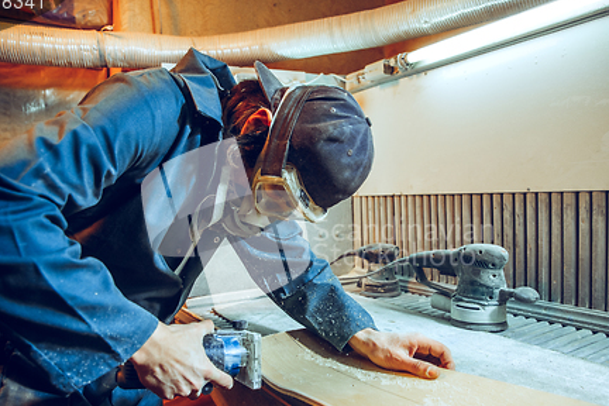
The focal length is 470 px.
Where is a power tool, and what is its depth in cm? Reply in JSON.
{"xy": [471, 285], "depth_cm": 95.2}
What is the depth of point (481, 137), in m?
1.106
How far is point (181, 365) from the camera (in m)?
0.615
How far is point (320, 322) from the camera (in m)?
0.827
